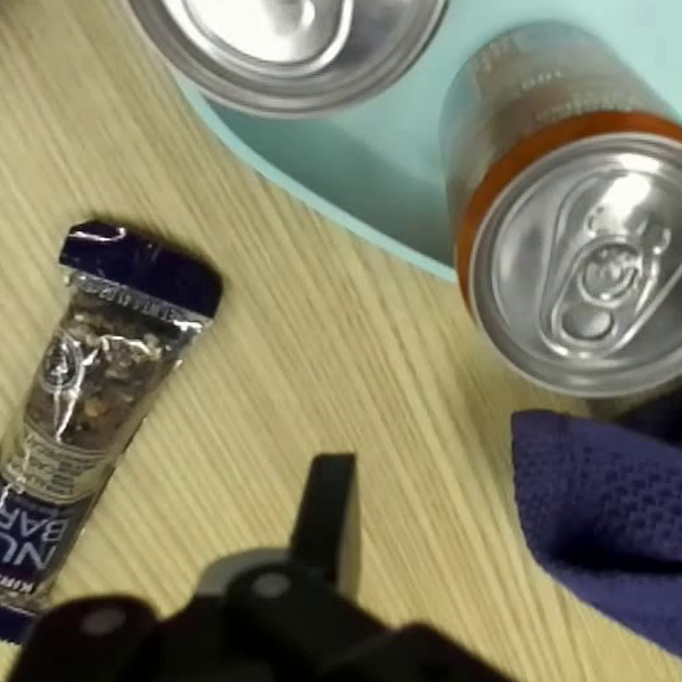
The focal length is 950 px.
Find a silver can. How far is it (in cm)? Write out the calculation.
Location: (286, 8)
Edges: (138, 19), (439, 19)
Apparent size = 439 − 138 = 301 px
Real size ≈ 5.0 cm
Distance from the camera = focal length × real size / apparent size = 950 × 5.0 / 301 = 15.8 cm
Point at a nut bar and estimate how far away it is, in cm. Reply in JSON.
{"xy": [142, 309], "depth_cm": 27.8}
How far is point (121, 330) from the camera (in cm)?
27.6
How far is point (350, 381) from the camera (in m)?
0.309
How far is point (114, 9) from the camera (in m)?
0.253
